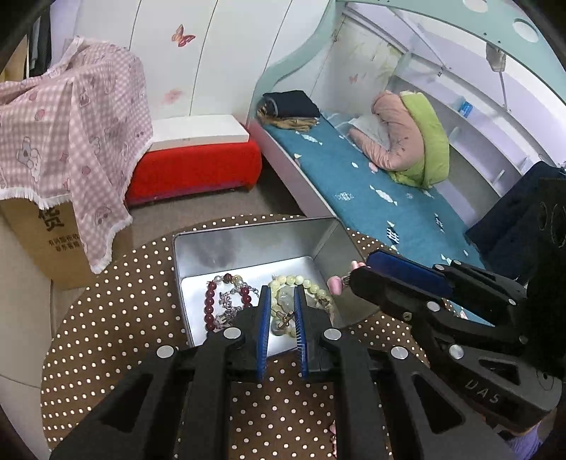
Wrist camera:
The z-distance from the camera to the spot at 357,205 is 88.2 centimeters.
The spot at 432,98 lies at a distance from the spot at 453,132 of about 35.1 centimeters.
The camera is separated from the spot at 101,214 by 45.7 centimeters.
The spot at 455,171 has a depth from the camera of 123.9 centimeters.
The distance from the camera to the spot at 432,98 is 115.6 centimeters.
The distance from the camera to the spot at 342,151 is 119.5 centimeters.
